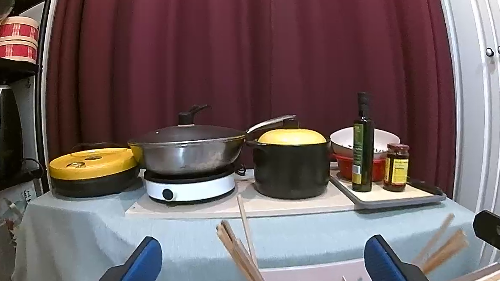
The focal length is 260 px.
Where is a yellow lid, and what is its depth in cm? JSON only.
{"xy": [276, 136], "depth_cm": 66.8}
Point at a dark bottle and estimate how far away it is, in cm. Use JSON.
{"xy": [363, 126], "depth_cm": 64.0}
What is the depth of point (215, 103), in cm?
98.4
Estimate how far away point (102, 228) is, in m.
0.506
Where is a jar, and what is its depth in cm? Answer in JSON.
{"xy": [398, 153], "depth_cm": 63.9}
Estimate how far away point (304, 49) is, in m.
0.938
